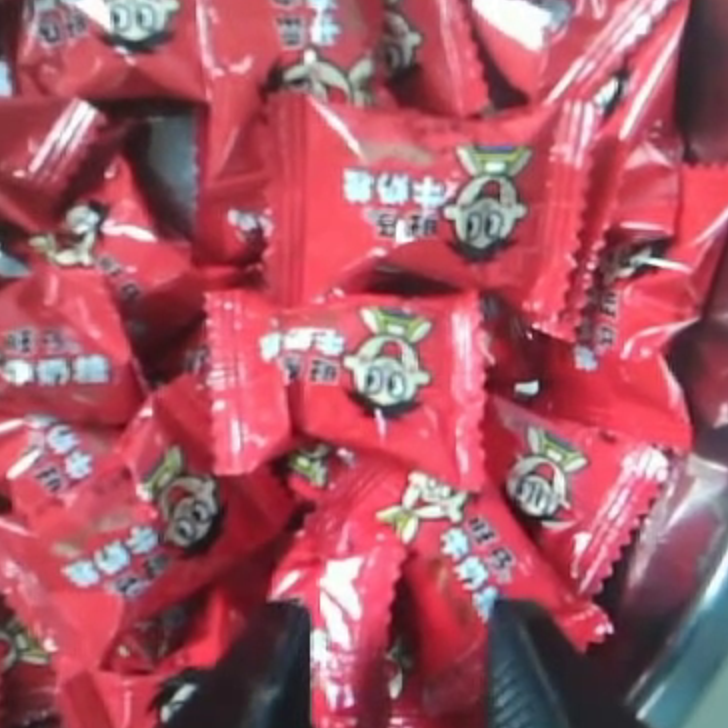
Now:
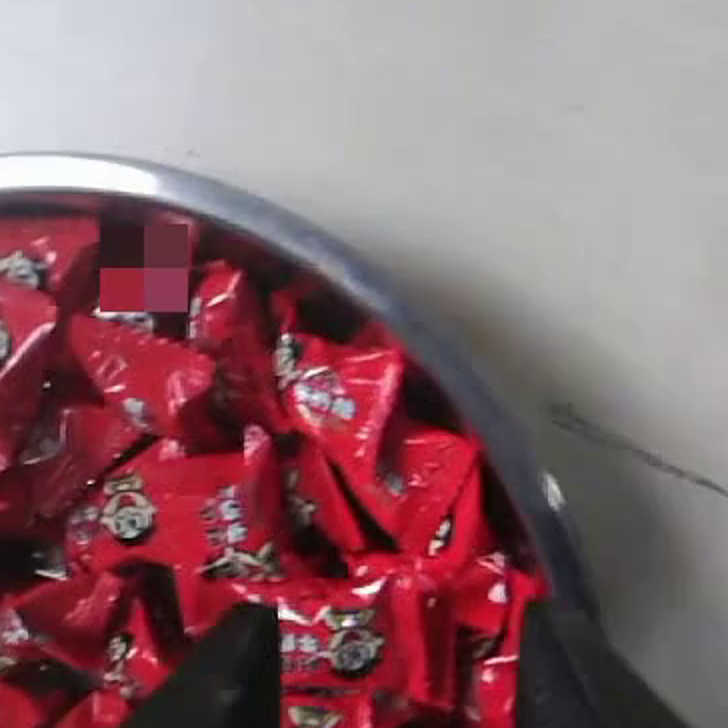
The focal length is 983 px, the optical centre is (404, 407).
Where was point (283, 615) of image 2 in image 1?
[388, 156]
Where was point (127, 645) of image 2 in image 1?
[101, 214]
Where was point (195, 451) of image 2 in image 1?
out of view
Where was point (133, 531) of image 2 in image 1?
[138, 29]
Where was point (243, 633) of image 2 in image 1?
on the gripper
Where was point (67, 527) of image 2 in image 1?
[26, 15]
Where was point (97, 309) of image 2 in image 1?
out of view
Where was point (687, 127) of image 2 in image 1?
out of view
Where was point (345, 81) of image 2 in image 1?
out of view
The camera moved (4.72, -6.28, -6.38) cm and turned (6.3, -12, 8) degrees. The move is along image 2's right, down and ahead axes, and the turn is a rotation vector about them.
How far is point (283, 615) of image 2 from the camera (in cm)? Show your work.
Same point in image 1: (388, 156)
Lens distortion: small
Corrected for the turn = (388, 156) rotated by (-6.3, 12, -8) degrees = (566, 256)
Disparity in y = 256 - 615 = -359 px
Pixels from centre = 256 - 407 = -151 px
Depth = (focal length * move down - pixels from centre * move ahead) / disparity = (983 * (-6.28) - (-151) * (-6.38)) / (-359) = (-6173.24 - 963.38) / (-359) = -7136.62 / (-359) = 19.9 cm
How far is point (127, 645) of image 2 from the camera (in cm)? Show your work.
Same point in image 1: (101, 214)
Lens distortion: small
Corrected for the turn = (101, 214) rotated by (-6.3, 12, -8) degrees = (303, 358)
Disparity in y = 358 - 645 = -287 px
Pixels from centre = 358 - 407 = -49 px
Depth = (focal length * move down - pixels from centre * move ahead) / disparity = (983 * (-6.28) - (-49) * (-6.38)) / (-287) = (-6173.24 - 312.62) / (-287) = -6485.86 / (-287) = 22.6 cm
